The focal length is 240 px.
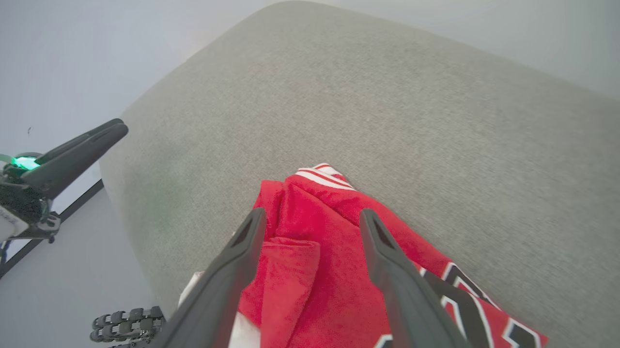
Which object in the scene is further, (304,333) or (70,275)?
(70,275)

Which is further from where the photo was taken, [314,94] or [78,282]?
[78,282]

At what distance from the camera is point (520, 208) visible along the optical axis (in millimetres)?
185

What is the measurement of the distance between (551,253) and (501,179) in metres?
0.066

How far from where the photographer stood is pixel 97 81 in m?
0.675

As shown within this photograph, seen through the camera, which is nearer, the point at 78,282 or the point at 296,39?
the point at 296,39

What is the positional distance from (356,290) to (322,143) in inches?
6.36

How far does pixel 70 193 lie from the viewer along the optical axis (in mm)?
900

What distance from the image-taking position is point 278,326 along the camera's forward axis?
15.8 centimetres

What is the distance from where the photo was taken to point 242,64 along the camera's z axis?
394mm

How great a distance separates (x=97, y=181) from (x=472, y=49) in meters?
1.267

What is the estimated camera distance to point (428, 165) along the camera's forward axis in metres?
0.222

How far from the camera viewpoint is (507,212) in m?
0.186

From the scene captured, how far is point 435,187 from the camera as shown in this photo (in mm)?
210

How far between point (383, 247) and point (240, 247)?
51mm

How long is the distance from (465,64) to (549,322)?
277 mm

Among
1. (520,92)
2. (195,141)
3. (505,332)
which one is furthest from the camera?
(195,141)

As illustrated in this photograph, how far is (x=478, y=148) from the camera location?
0.218 m

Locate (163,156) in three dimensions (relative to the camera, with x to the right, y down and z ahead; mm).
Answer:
(-214, -53, 346)

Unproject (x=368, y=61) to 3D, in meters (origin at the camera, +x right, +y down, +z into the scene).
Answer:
(0.078, -0.176, 0.317)

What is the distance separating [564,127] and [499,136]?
0.200ft

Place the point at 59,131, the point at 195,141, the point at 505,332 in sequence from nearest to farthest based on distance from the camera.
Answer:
the point at 505,332, the point at 195,141, the point at 59,131

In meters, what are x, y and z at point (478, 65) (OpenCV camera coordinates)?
(0.201, -0.153, 0.278)
